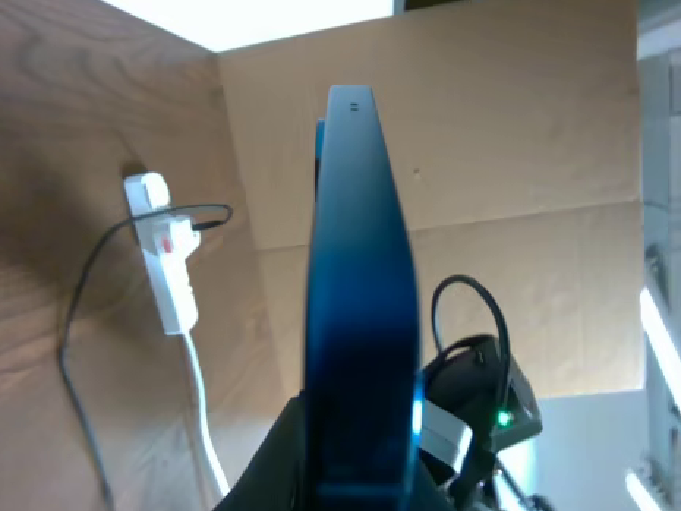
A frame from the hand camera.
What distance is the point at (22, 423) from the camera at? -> 14.8 in
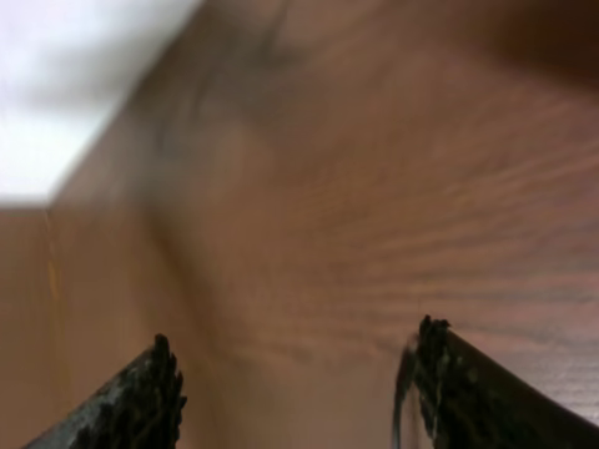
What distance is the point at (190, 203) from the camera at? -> 16.6 in
